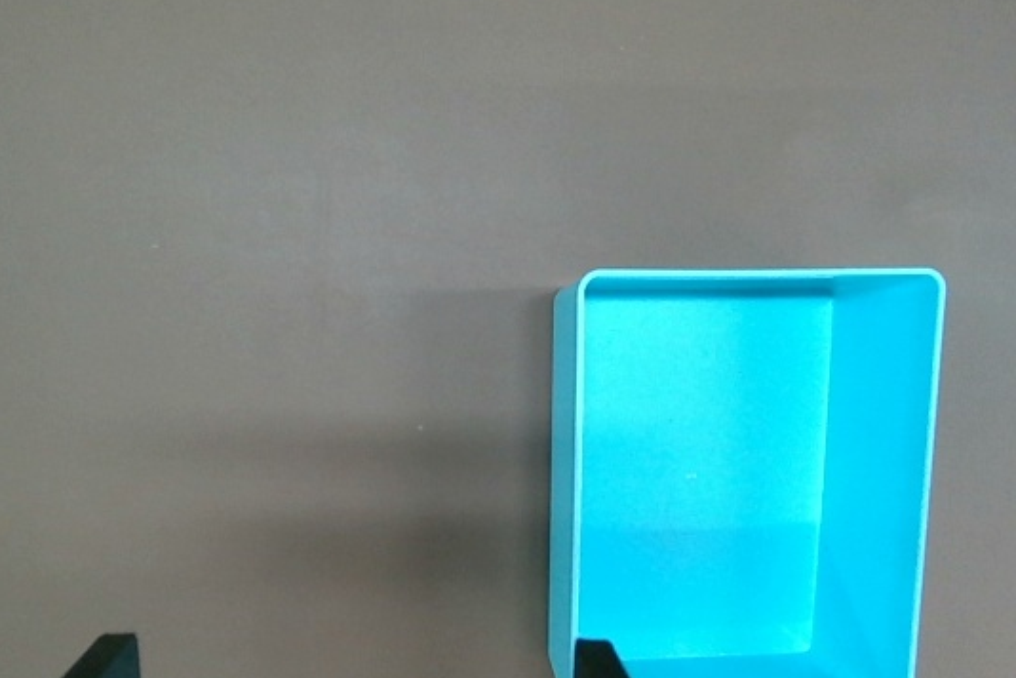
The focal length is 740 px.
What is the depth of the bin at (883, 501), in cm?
49.3
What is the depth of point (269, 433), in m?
0.558
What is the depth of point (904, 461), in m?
0.507
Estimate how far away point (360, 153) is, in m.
0.538
